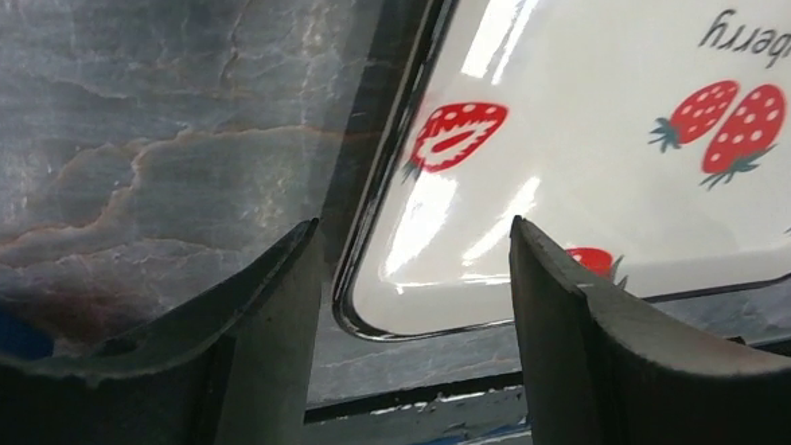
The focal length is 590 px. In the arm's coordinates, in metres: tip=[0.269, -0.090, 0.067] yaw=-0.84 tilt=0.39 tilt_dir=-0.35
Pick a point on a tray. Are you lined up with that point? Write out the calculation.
Tray: at (710, 50)
Spot straight below the gripper: (356, 108)
Error right in the image ~ 0.143 m
Error up in the image ~ -0.004 m
Image right, in the arm's axes = (cos(yaw), sin(yaw)) = (cos(-0.84), sin(-0.84)) = (0.667, -0.745)
Image up, in the arm's axes = (-sin(yaw), cos(yaw)) = (0.745, 0.667)
Move = error right * image right + error up * image up = 0.143 * (0.667, -0.745) + (-0.004) * (0.745, 0.667) = (0.092, -0.109) m
Goal = tip + move = (0.269, -0.090) + (0.092, -0.109) = (0.361, -0.199) m
Length of the move = sqrt(0.092**2 + (-0.109)**2) = 0.143 m
Lined up (within 0.02 m)? 0.143 >= 0.02, so no
